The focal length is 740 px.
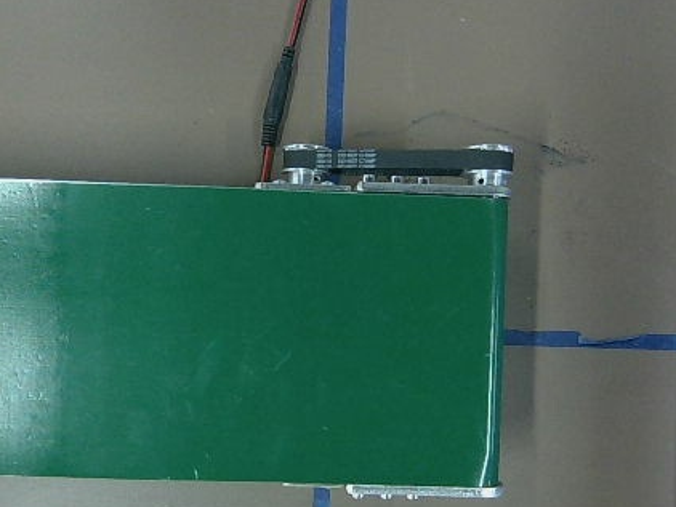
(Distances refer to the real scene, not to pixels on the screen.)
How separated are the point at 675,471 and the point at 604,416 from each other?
0.06 metres

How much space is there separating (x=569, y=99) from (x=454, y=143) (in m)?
0.08

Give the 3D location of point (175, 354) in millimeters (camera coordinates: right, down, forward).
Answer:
(-83, 51, 374)

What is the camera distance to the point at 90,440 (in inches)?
14.53

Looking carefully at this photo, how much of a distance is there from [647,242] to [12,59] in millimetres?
398

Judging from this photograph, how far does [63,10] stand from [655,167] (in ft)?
1.21

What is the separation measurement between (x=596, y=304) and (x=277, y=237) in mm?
208

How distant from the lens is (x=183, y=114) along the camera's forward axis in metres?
0.45

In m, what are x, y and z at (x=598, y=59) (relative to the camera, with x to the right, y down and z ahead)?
(0.160, -0.119, 0.460)

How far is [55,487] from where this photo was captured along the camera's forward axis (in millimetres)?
434

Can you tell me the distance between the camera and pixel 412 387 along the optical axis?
1.238 ft

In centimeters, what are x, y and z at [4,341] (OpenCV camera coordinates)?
(-16.8, 4.4, 37.1)

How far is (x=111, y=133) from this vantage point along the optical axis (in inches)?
17.49

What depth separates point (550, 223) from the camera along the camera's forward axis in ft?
1.49

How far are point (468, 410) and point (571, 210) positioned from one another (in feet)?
0.50

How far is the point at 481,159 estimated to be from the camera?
0.38 metres

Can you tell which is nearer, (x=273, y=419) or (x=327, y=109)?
(x=273, y=419)

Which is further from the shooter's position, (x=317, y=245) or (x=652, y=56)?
(x=652, y=56)

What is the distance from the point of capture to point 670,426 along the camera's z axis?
45.2 centimetres

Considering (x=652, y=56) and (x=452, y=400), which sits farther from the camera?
(x=652, y=56)

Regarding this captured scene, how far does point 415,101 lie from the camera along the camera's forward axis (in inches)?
17.87
